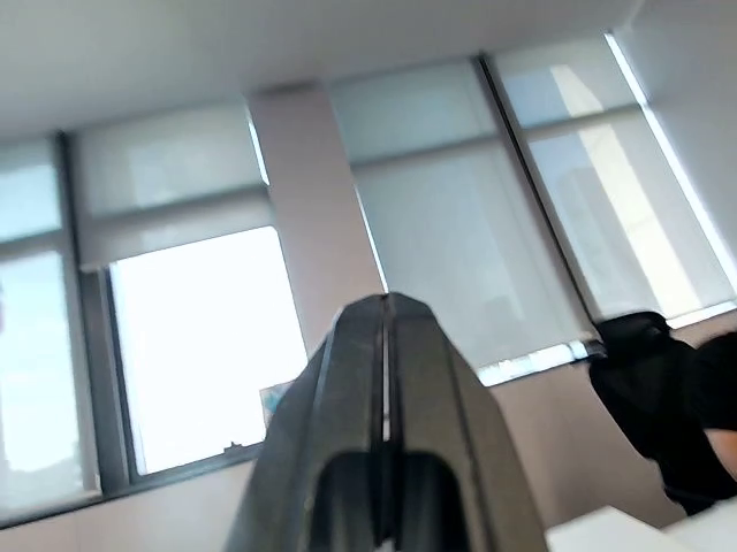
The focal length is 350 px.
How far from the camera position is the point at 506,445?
0.059 m

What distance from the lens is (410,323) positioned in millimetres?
72

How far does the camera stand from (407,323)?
0.072m

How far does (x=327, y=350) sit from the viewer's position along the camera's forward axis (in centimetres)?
6.8
